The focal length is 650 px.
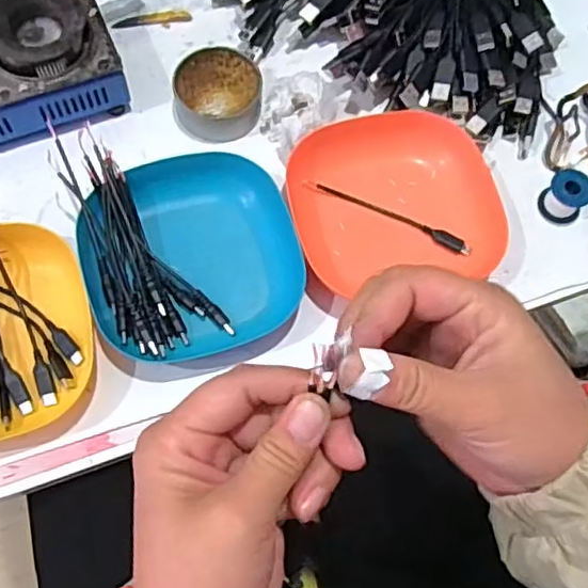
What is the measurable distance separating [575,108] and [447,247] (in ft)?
0.541

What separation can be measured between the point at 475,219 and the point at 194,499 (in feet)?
0.989

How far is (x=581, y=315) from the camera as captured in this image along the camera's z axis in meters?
1.002

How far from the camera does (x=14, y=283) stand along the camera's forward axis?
430 mm

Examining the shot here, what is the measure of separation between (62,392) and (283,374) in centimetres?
20.3

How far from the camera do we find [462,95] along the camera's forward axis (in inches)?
19.11

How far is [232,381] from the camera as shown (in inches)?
10.10

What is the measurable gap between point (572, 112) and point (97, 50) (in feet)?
1.167

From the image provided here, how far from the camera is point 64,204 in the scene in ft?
1.507

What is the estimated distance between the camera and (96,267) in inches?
16.54

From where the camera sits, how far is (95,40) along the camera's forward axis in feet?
1.517

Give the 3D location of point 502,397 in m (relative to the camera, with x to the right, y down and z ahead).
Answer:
(0.079, 0.040, 0.248)

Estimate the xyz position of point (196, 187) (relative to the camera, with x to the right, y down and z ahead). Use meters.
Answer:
(-0.067, -0.072, 0.450)

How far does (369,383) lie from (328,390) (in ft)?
0.056

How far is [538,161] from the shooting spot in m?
0.494

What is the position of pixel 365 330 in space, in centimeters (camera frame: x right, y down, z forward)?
(2.7, 1.5, 25.1)

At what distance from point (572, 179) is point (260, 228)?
0.722 ft

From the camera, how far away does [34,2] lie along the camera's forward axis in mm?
456
